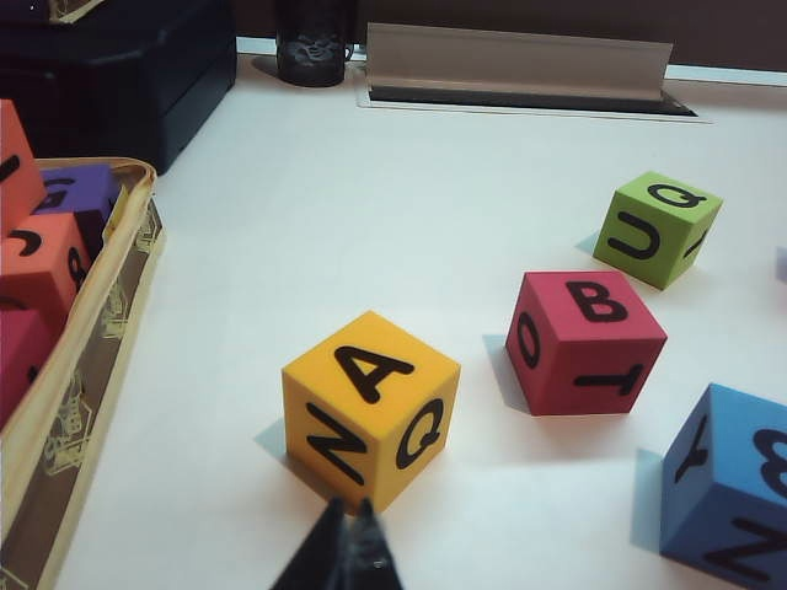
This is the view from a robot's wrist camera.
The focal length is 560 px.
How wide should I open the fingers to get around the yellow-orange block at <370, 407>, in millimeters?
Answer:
77 mm
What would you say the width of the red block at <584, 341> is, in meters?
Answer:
0.079 m
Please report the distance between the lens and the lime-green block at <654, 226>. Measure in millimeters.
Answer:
347 mm
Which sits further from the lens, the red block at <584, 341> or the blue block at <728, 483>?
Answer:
the red block
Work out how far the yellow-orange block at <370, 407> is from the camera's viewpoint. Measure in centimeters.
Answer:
19.8 cm
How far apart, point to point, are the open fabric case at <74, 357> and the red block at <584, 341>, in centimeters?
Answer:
20.2 cm
